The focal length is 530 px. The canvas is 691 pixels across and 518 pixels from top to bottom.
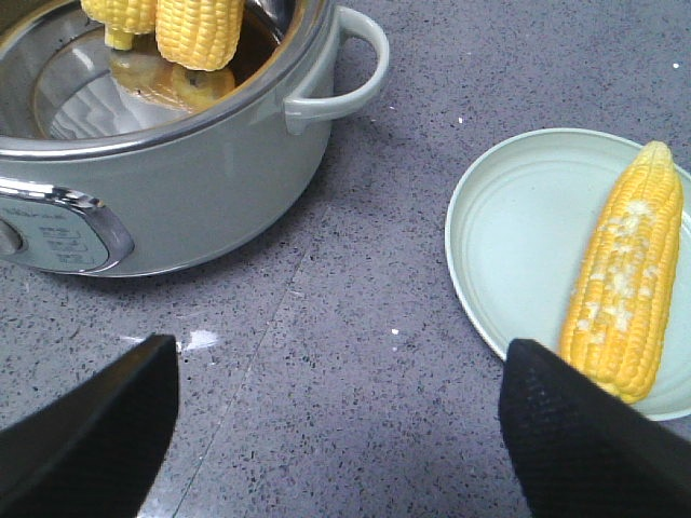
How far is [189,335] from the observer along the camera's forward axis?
12.62 inches

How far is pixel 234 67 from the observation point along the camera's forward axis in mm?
357

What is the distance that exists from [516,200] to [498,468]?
0.573ft

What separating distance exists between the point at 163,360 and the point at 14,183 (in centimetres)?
16.2

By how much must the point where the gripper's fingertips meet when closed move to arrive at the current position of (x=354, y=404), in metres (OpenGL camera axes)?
(0.004, -0.063, -0.189)

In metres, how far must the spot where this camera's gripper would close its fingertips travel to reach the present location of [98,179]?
0.161

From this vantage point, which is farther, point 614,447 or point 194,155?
point 194,155

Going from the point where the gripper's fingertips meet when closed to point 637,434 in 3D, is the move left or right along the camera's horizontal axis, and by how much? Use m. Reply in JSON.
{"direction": "right", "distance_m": 0.043}

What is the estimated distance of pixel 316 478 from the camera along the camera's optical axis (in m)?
0.289

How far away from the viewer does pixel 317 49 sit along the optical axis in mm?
262

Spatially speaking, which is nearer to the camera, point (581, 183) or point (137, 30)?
point (137, 30)

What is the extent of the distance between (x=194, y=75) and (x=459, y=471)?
28.5 cm

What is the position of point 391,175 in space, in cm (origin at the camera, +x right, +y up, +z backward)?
(3.2, 4.9, -38.7)

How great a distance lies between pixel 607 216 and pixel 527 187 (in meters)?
0.058

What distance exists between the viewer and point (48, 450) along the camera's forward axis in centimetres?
7.2

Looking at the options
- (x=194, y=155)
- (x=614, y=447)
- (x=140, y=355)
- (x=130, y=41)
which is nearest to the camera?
(x=614, y=447)

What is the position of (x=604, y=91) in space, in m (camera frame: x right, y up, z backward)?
(0.210, 0.125, -0.443)

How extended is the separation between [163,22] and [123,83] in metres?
0.069

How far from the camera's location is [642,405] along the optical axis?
30.1 cm

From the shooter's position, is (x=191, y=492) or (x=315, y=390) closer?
(x=191, y=492)

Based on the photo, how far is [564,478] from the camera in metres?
0.094

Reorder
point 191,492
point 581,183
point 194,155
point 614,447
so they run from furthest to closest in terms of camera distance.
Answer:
1. point 581,183
2. point 191,492
3. point 194,155
4. point 614,447

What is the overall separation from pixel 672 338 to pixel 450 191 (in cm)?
16.6

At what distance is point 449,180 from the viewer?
1.274 feet

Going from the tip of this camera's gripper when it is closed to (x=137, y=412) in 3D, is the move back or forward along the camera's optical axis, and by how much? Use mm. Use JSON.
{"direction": "back", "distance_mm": 23}

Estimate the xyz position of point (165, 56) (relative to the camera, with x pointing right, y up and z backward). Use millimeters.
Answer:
(-108, 111, -322)

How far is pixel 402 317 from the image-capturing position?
336 mm
